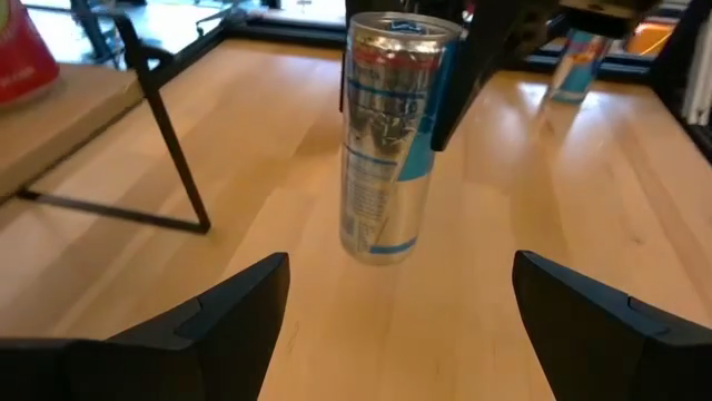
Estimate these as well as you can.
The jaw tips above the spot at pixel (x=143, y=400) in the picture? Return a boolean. True.
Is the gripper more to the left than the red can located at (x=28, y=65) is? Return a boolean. False
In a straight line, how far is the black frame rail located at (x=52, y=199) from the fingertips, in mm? 390 millimeters.
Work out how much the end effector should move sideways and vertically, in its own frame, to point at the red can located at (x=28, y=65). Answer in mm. Left by 180 millimeters, up by 60 millimeters.
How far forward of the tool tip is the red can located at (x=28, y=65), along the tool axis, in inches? 3.9 inches.
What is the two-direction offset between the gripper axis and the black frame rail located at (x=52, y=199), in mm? Left by 309 millimeters, down by 59 millimeters.
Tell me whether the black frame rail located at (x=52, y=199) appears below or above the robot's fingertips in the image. Above.
